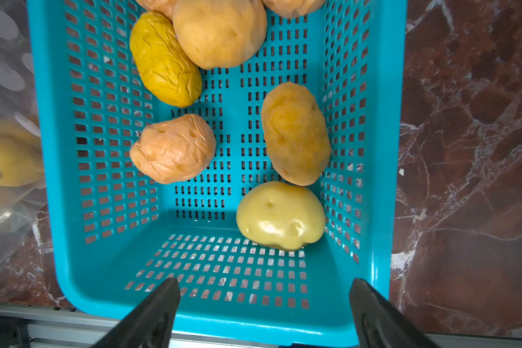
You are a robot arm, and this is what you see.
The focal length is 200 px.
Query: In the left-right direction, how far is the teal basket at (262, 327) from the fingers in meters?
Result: 0.001 m left
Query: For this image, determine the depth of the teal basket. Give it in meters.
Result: 0.147 m
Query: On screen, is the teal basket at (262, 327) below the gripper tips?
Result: yes
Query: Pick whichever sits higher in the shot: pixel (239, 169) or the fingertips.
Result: pixel (239, 169)
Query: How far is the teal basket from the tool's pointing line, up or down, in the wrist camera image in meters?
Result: 0.073 m down
